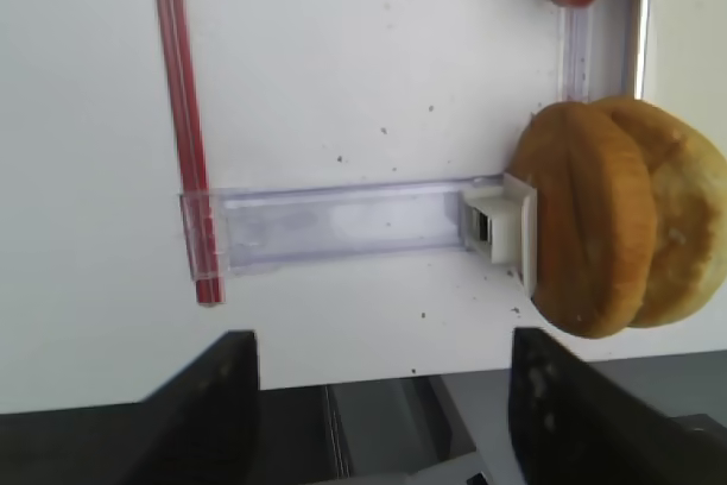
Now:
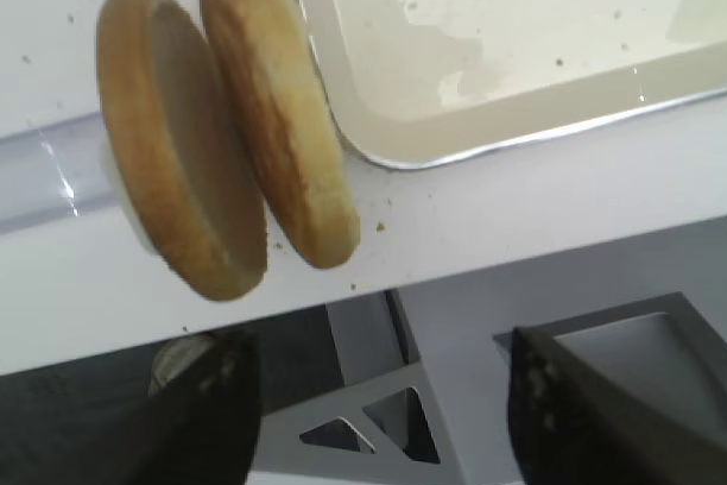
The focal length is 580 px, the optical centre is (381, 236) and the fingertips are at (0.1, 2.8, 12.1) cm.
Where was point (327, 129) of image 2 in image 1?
out of view
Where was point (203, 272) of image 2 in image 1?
[627, 308]
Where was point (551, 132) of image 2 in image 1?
out of view
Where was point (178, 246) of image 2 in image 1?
[635, 285]
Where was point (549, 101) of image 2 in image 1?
out of view
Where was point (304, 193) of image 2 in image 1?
[703, 262]
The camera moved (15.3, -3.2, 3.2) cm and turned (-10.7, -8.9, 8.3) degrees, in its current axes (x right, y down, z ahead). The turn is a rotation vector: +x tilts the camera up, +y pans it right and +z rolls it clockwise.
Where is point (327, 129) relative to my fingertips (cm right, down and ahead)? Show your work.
Match in image 1: out of view, so can't triangulate
Depth by eye ≈ 13.4 cm
Right of the camera = (x − centre x) × depth / focal length = (327 − 381) × 13.4 / 580 = -1.2 cm
Down from the camera = (y − centre y) × depth / focal length = (129 − 236) × 13.4 / 580 = -2.5 cm
Offset = (right, down, depth) − fingertips = (-1.2, -2.5, 13.4) − (0.1, 2.8, 12.1) = (-1.3, -5.3, 1.3) cm
If I closed now, would that point be between the fingertips? no
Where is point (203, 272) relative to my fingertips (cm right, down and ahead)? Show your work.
Match in image 1: (627, 308)
Lens distortion: small
Without the rotation = (627, 308) rotated by (10.7, 8.9, -8.3) degrees = (742, 155)
Disparity in x = 742 − 203 = 539 px
Pixels from centre = 742 − 381 = 361 px
Depth = (focal length × move right − pixels from centre × move ahead) / disparity = (580 × 15.3 − 361 × 3.2) / 539 = (8874 − 1155.2) / 539 = 7718.8 / 539 = 14.3 cm
Right of the camera = (x − centre x) × depth / focal length = (203 − 381) × 14.3 / 580 = -4.4 cm
Down from the camera = (y − centre y) × depth / focal length = (272 − 236) × 14.3 / 580 = 0.9 cm
Offset = (right, down, depth) − fingertips = (-4.4, 0.9, 14.3) − (0.1, 2.8, 12.1) = (-4.5, -1.9, 2.2) cm
If I closed now, would that point be between the fingertips? no
